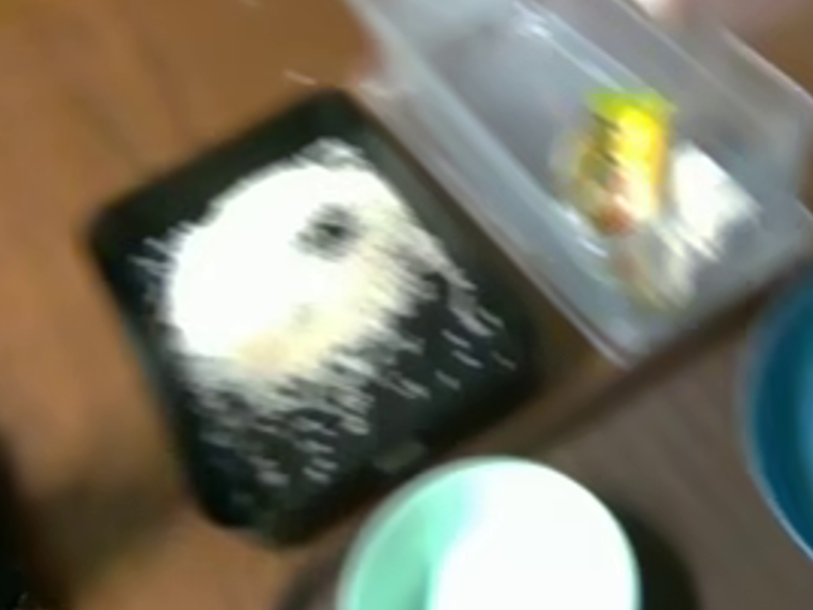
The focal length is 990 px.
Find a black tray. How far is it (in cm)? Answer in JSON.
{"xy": [321, 481], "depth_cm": 49.5}
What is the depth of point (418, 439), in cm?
49.9
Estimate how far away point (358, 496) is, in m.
0.485
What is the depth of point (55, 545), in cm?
50.4
